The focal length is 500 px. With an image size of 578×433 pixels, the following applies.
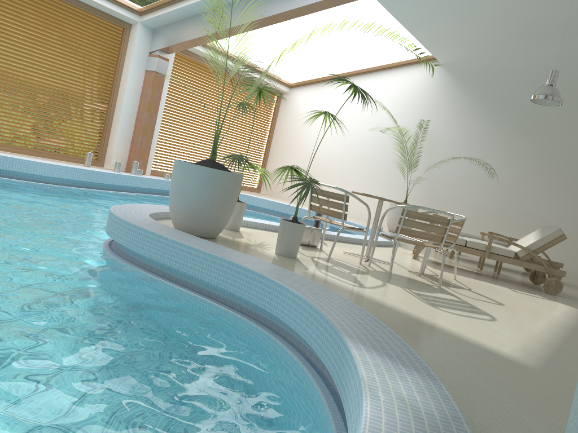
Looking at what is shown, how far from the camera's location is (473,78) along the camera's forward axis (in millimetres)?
11544

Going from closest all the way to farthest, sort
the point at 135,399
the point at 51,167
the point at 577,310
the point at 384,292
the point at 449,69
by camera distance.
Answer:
the point at 135,399 < the point at 384,292 < the point at 577,310 < the point at 51,167 < the point at 449,69

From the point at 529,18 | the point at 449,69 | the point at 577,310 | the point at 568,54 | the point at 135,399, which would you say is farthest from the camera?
the point at 449,69

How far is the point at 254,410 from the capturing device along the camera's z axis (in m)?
2.11

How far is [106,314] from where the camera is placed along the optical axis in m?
2.83

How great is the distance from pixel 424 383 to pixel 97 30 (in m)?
10.2

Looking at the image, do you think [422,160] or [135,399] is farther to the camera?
[422,160]

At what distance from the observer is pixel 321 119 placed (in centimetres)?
1382

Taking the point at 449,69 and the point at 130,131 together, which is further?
the point at 449,69

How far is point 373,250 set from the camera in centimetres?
521

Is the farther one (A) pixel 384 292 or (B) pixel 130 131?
(B) pixel 130 131

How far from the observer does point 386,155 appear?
12.7 metres

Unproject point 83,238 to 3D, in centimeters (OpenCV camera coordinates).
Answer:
(-190, 20, 464)

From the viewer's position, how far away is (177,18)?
9.93 meters

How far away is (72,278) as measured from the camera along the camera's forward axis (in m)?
3.34

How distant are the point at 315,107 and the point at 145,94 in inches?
203

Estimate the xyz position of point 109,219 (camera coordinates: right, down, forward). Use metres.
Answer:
(-1.57, 0.03, 4.38)

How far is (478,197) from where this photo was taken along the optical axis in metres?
11.3

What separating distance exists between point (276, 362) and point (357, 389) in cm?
91

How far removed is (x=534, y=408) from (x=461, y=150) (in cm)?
1016

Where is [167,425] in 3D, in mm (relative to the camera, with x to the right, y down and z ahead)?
(-448, 773, 1851)

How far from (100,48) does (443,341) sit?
31.2 ft

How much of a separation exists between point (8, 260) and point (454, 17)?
8.98m
